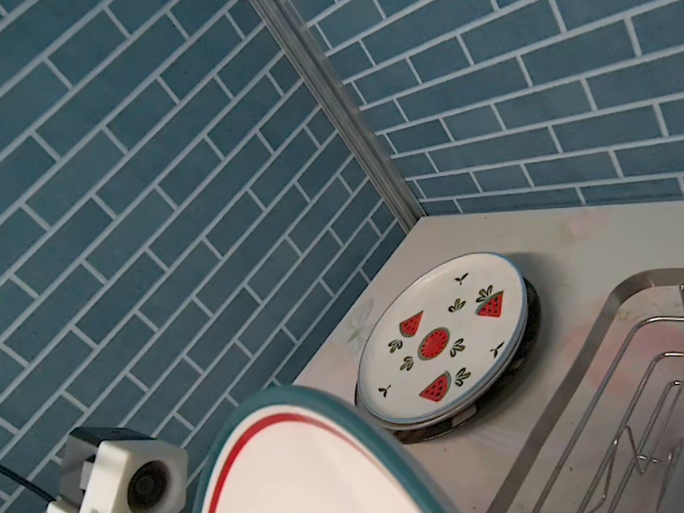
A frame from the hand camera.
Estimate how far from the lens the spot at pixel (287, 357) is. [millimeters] 852
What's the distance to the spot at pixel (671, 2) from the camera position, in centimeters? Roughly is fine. 49
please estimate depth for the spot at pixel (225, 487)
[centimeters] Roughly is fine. 17
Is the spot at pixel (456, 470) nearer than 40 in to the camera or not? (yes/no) Yes.
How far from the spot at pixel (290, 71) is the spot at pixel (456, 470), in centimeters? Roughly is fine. 59
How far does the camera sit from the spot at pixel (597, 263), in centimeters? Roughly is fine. 57
